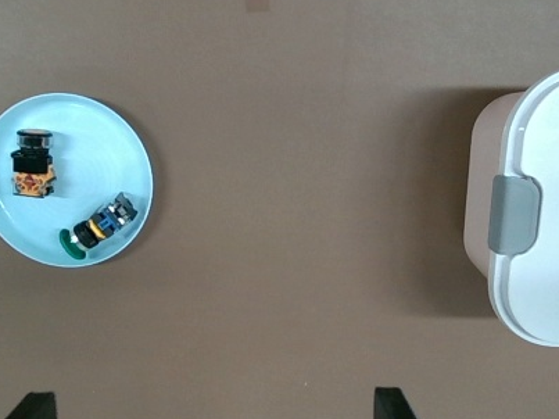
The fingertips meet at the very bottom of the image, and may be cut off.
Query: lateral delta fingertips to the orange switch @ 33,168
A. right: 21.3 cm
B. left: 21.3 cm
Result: B. left: 21.3 cm
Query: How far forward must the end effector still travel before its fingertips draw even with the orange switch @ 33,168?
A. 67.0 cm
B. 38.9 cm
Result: B. 38.9 cm
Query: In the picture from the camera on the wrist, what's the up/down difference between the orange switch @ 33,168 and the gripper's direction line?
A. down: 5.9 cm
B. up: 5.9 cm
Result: B. up: 5.9 cm
